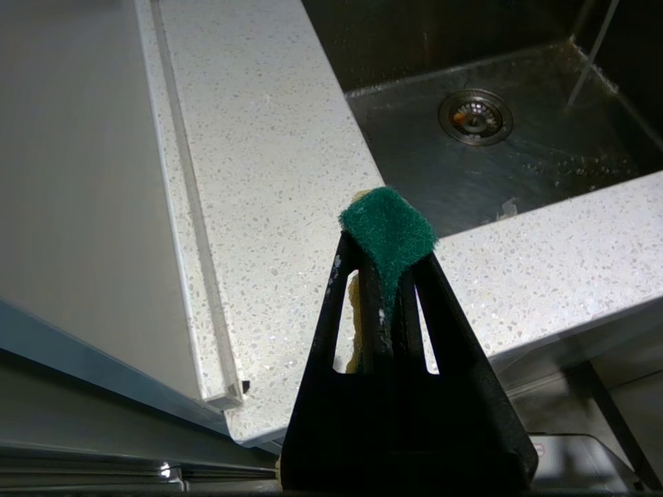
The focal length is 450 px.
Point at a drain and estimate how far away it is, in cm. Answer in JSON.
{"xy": [475, 112], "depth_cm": 73.3}
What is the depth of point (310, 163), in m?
0.387
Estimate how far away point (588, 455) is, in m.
0.829
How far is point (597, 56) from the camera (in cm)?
75.3
